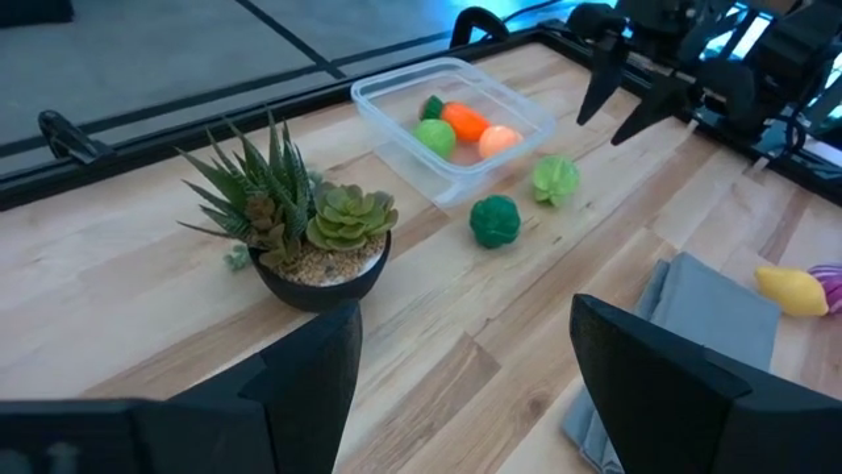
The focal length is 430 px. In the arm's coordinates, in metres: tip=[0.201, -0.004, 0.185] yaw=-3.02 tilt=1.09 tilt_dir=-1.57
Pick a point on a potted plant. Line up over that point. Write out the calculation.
Potted plant: at (311, 224)
Spot straight below the gripper: below the picture
Gap right in the picture ≈ -0.061 m
Gap up in the picture ≈ 0.143 m
Picture right, in the arm's axes = (cos(yaw), sin(yaw)) = (cos(-3.02), sin(-3.02)) = (-0.993, -0.121)
Picture up, in the arm's axes = (-sin(yaw), cos(yaw)) = (0.121, -0.993)
Move = gap right × picture right + gap up × picture up = -0.061 × (-0.993, -0.121) + 0.143 × (0.121, -0.993) = (0.078, -0.135) m
Goal = tip + move = (0.201, -0.004) + (0.078, -0.135) = (0.279, -0.139) m
Distance to move = √(0.078² + (-0.135)²) = 0.156 m
Lined up before moving (within 0.02 m)? 0.156 ≥ 0.02, so no
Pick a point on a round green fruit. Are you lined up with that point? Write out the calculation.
Round green fruit: at (434, 132)
Spot straight below the gripper: below the picture
Gap right in the picture ≈ 0.037 m
Gap up in the picture ≈ 0.334 m
Picture right, in the arm's axes = (cos(yaw), sin(yaw)) = (cos(-3.02), sin(-3.02)) = (-0.993, -0.121)
Picture up, in the arm's axes = (-sin(yaw), cos(yaw)) = (0.121, -0.993)
Move = gap right × picture right + gap up × picture up = 0.037 × (-0.993, -0.121) + 0.334 × (0.121, -0.993) = (0.004, -0.336) m
Goal = tip + move = (0.201, -0.004) + (0.004, -0.336) = (0.205, -0.340) m
Distance to move = √(0.004² + (-0.336)²) = 0.336 m
Lined up (within 0.02 m)? 0.336 ≥ 0.02, so no
